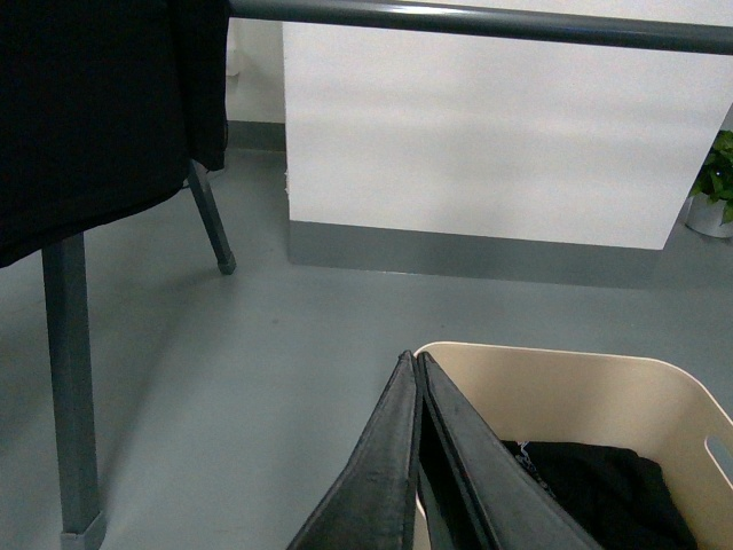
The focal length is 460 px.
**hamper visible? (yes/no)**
Yes.

